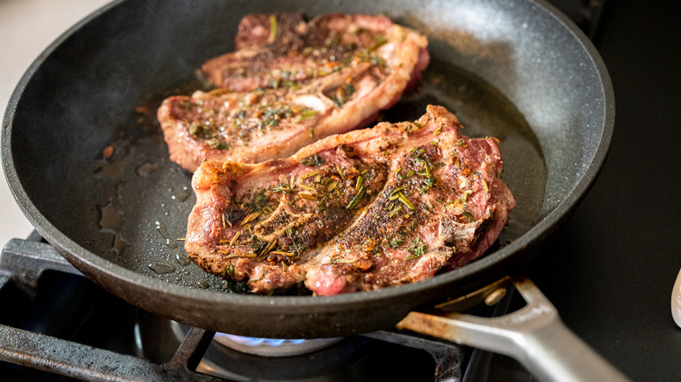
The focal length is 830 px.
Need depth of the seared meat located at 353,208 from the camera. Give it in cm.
39.4 cm
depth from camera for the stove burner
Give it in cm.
39.5 cm
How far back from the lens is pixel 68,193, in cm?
44.3 cm
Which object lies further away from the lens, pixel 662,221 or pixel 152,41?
Pixel 152,41
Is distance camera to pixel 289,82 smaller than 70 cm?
Yes
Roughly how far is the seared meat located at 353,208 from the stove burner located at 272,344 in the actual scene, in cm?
7.5 cm
